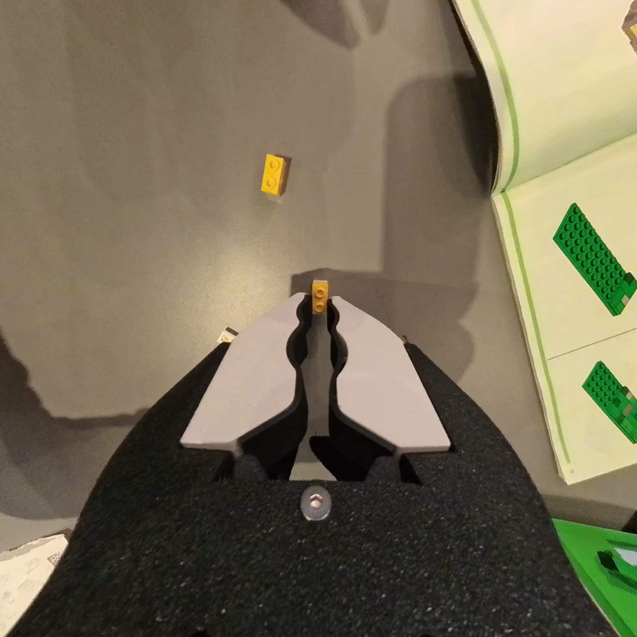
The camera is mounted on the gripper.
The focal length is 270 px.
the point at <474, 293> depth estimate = 0.152m
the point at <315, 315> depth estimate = 0.159m
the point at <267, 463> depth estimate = 0.073m
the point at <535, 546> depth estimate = 0.048m
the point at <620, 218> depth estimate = 0.136m
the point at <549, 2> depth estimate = 0.105m
